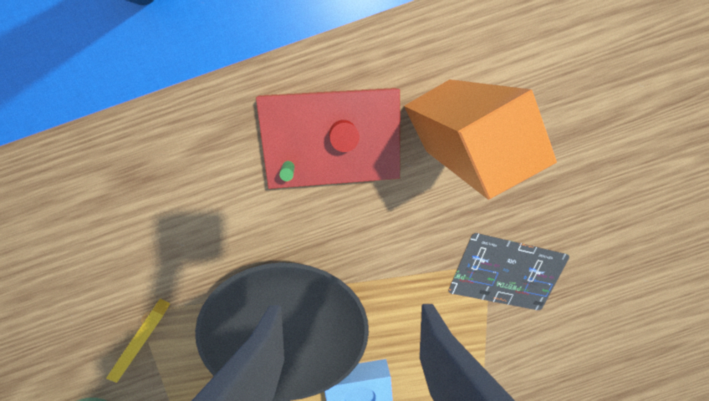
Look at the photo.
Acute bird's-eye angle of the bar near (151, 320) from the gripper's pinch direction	53 degrees
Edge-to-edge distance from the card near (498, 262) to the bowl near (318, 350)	7.3 cm
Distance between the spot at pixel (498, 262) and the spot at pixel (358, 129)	15.4 cm
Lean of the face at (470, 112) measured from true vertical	0 degrees
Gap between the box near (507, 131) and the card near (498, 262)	7.5 cm
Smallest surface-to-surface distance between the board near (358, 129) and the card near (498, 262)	7.7 cm
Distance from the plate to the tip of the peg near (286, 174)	1.7 cm
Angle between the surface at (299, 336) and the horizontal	0 degrees
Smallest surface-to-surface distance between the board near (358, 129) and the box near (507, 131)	0.5 cm
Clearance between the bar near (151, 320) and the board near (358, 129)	11.9 cm
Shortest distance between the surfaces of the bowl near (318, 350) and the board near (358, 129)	4.7 cm
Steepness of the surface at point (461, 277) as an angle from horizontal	0 degrees
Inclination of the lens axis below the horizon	68 degrees
